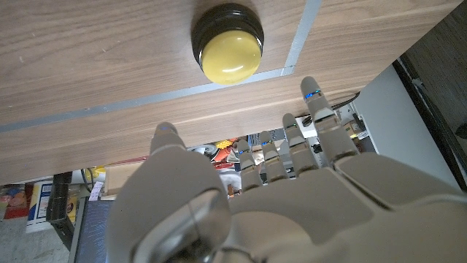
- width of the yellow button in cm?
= 6.7
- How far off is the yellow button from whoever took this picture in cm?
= 17.7
